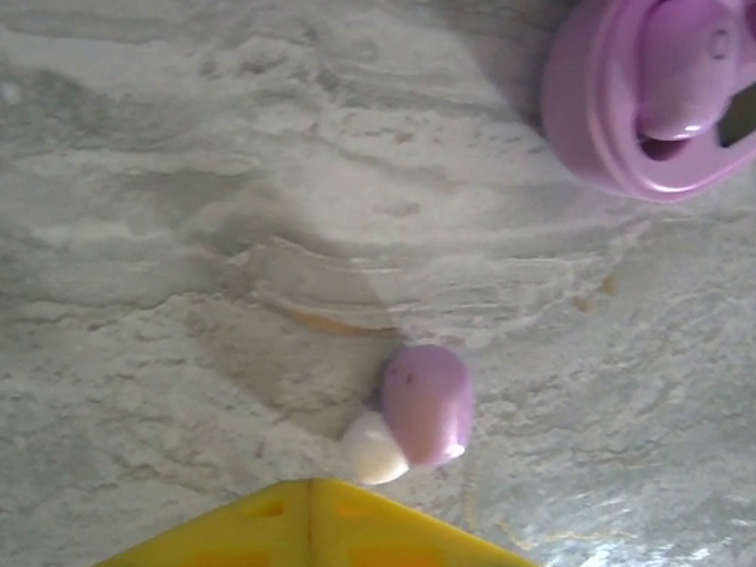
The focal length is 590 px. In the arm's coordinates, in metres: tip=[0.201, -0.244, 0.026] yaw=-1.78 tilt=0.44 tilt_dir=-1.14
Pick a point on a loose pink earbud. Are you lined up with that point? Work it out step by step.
Loose pink earbud: at (426, 404)
Where the gripper would land: (279, 473)
Gap right in the image ≈ 0.023 m
Gap up in the image ≈ 0.014 m
Image right, in the arm's axes = (cos(yaw), sin(yaw)) = (cos(-1.78), sin(-1.78)) = (-0.208, -0.978)
Image up, in the arm's axes = (-sin(yaw), cos(yaw)) = (0.978, -0.208)
Move = gap right * image right + gap up * image up = 0.023 * (-0.208, -0.978) + 0.014 * (0.978, -0.208) = (0.009, -0.025) m
Goal = tip + move = (0.201, -0.244) + (0.009, -0.025) = (0.210, -0.269) m
Distance to move = sqrt(0.009^2 + (-0.025)^2) = 0.027 m
Lined up (within 0.02 m)? 0.027 >= 0.02, so no
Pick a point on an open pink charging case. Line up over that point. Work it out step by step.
Open pink charging case: at (589, 96)
Where the gripper would land: (279, 473)
Gap right in the image ≈ 0.045 m
Gap up in the image ≈ 0.064 m
Image right, in the arm's axes = (cos(yaw), sin(yaw)) = (cos(-1.78), sin(-1.78)) = (-0.208, -0.978)
Image up, in the arm's axes = (-sin(yaw), cos(yaw)) = (0.978, -0.208)
Move = gap right * image right + gap up * image up = 0.045 * (-0.208, -0.978) + 0.064 * (0.978, -0.208) = (0.053, -0.057) m
Goal = tip + move = (0.201, -0.244) + (0.053, -0.057) = (0.254, -0.301) m
Distance to move = sqrt(0.053^2 + (-0.057)^2) = 0.078 m
Lined up before the move (within 0.02 m)? 0.078 >= 0.02, so no
